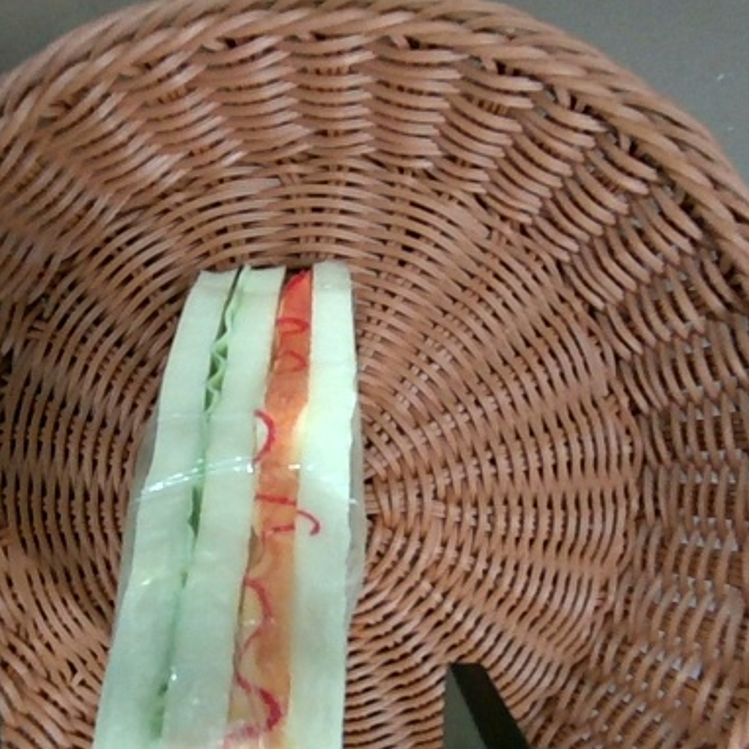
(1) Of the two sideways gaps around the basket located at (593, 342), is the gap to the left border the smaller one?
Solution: no
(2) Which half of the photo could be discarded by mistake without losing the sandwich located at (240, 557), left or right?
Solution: right
